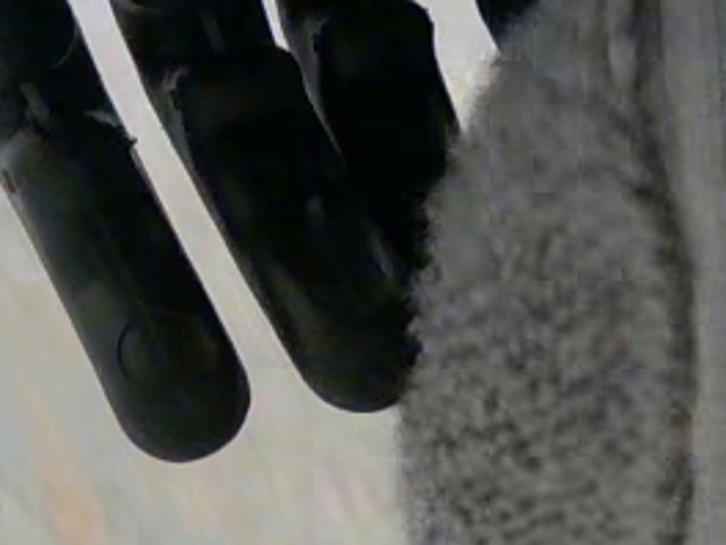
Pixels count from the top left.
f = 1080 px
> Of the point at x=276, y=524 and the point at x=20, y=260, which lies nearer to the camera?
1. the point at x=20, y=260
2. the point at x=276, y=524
2
